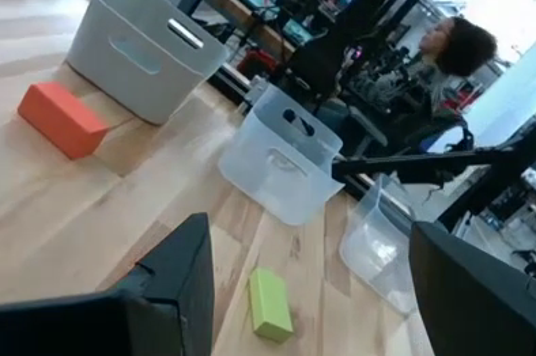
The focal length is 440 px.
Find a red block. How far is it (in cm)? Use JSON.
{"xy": [61, 117], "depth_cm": 35.1}
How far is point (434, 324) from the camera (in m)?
0.088
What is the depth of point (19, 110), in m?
0.356
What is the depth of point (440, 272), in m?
0.086
